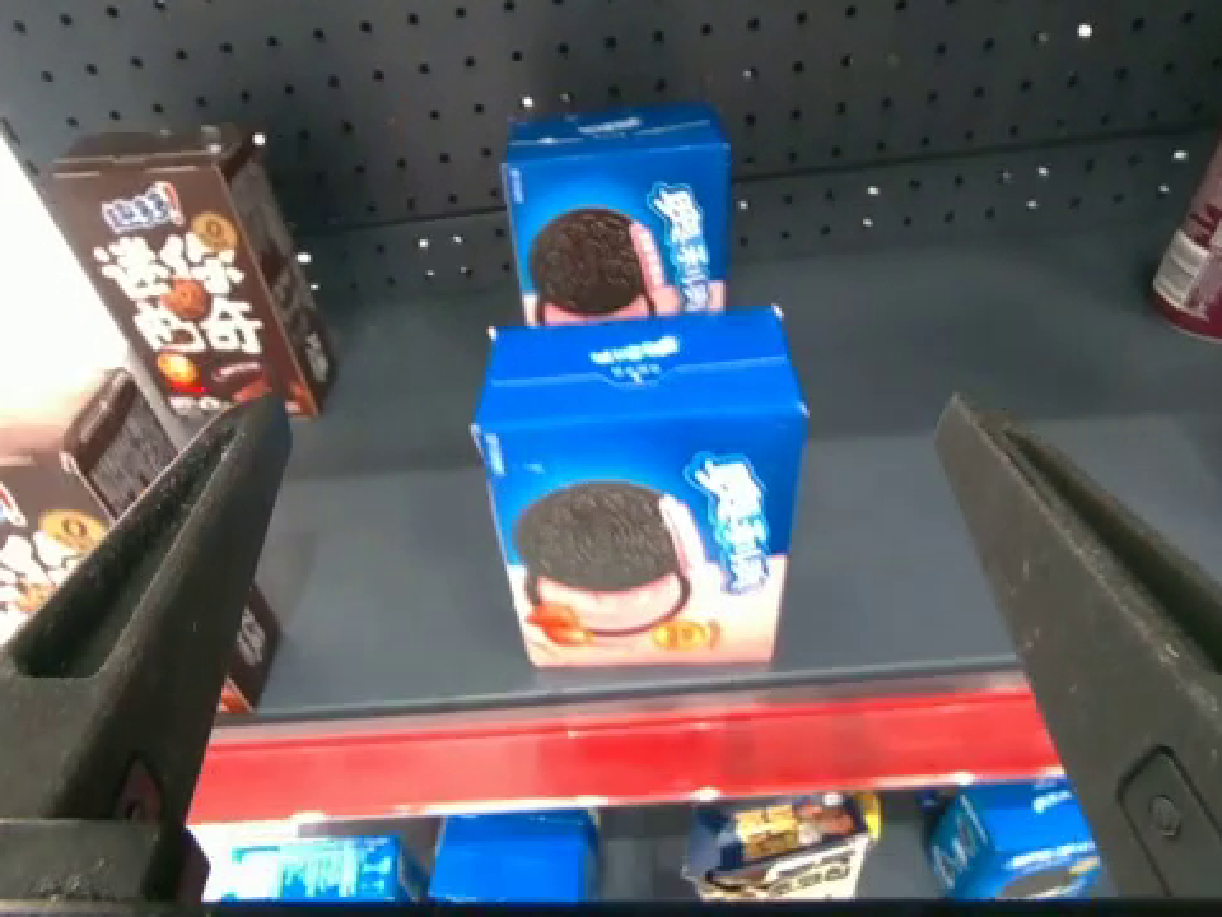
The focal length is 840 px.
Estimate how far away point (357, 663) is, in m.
0.357
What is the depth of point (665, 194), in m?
0.368
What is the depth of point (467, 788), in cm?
33.9
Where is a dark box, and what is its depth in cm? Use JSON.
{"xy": [166, 207], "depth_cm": 39.5}
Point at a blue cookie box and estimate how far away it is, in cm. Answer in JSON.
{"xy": [594, 161], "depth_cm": 35.9}
